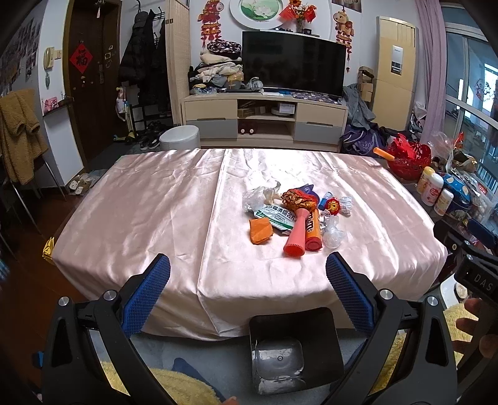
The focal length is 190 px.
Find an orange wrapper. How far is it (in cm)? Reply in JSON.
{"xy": [260, 231], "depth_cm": 34.7}
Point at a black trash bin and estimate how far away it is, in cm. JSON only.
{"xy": [293, 343], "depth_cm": 46.3}
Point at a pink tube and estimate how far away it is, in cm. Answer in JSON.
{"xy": [296, 234], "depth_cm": 31.8}
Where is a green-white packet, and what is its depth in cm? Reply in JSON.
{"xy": [275, 218], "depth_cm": 37.6}
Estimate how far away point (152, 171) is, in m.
0.550
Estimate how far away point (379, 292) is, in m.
0.063
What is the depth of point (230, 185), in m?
0.487
